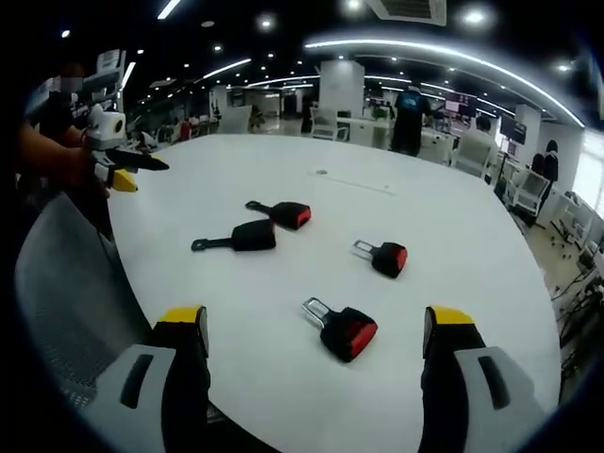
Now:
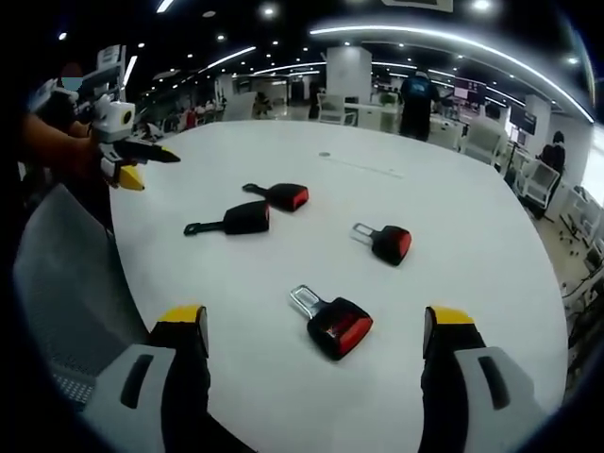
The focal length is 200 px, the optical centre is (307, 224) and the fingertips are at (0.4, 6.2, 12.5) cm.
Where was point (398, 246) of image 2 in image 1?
[396, 261]
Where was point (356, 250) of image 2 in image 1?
[357, 265]
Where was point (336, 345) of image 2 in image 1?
[346, 350]
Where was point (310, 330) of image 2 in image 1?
[322, 338]
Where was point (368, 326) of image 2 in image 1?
[374, 331]
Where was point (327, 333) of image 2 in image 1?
[338, 340]
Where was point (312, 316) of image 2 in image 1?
[324, 325]
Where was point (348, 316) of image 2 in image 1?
[357, 324]
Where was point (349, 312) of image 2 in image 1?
[358, 320]
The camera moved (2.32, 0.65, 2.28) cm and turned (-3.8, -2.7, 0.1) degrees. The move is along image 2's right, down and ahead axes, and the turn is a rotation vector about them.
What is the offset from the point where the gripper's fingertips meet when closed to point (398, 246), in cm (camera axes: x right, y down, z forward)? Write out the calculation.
Same point in image 1: (396, 261)
Lens distortion: small
Corrected for the turn = (396, 261) rotated by (3.8, 2.7, -0.1) degrees = (407, 248)
Parallax in x = 407 - 398 = 9 px, too small to triangulate
Depth ~ 25.0 cm
Right of the camera ~ 12.4 cm
Down from the camera ~ 3.0 cm
From the fingertips = (right, down, depth) - fingertips = (12.4, 3.0, 25.0) - (0.4, 6.2, 12.5) = (12.0, -3.2, 12.5) cm
Would closing now pinch that exact spot? no
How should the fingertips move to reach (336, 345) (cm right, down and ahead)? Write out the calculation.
Same point in image 1: (346, 350)
Lens distortion: too large to triangulate
Depth ~ 15.5 cm
Right of the camera ~ 2.6 cm
Down from the camera ~ 11.0 cm
From the fingertips = (right, down, depth) - fingertips = (2.6, 11.0, 15.5) - (0.4, 6.2, 12.5) = (2.2, 4.8, 3.0) cm
Would closing now pinch that exact spot? no
